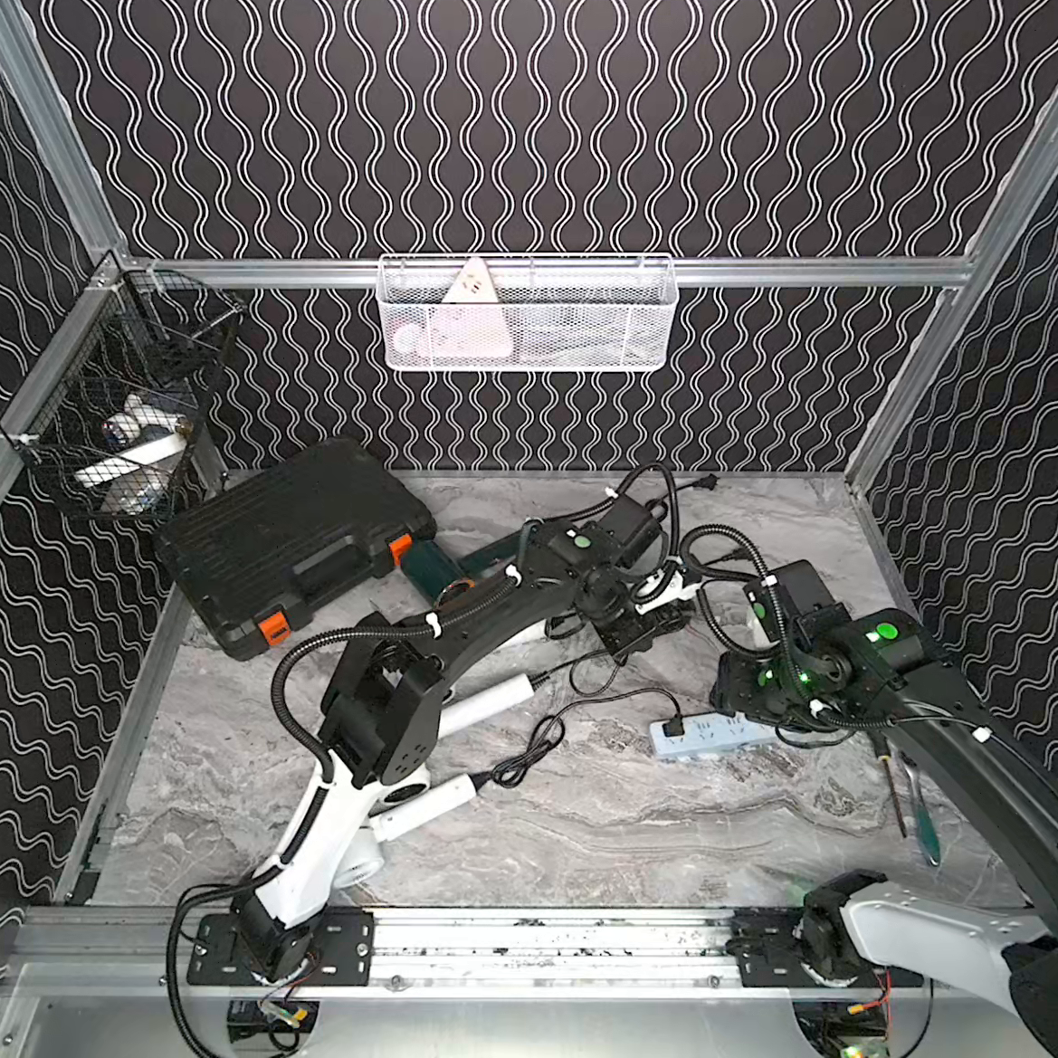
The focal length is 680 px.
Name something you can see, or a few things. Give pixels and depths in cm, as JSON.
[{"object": "white items in basket", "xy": [149, 443], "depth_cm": 77.9}, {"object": "aluminium base rail", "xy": [59, 950], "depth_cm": 76.1}, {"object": "black wire basket", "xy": [112, 431], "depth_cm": 85.2}, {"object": "black plastic tool case", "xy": [257, 556], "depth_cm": 102.9}, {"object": "pink triangular card", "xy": [471, 316], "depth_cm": 93.3}]
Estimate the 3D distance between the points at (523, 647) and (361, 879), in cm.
37.3
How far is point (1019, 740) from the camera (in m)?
0.875
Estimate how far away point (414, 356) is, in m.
0.924
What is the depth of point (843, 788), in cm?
87.2
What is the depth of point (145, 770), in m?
0.895
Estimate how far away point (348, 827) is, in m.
0.614
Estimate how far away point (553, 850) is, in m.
0.833
